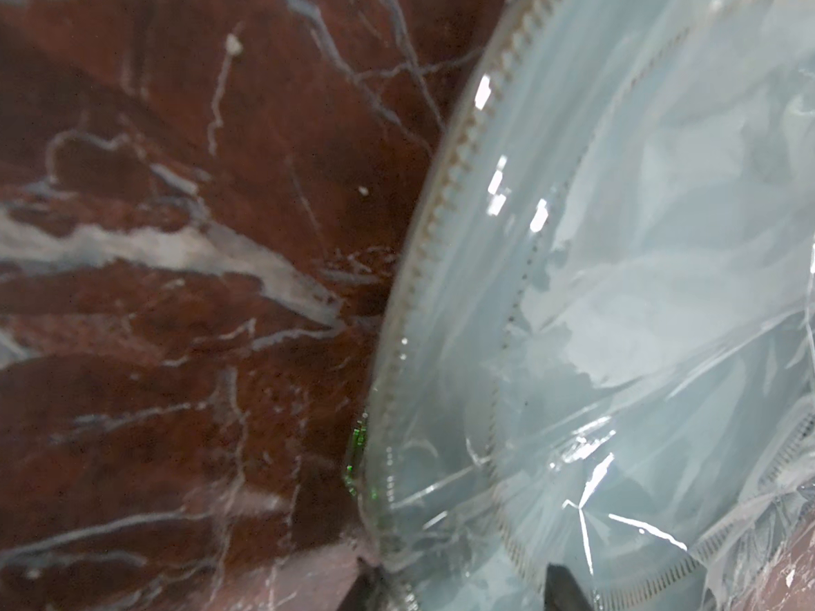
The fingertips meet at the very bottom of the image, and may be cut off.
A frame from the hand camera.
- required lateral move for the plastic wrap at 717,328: right
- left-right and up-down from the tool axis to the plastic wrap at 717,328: right 70 mm and up 30 mm
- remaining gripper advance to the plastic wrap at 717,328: 52 mm
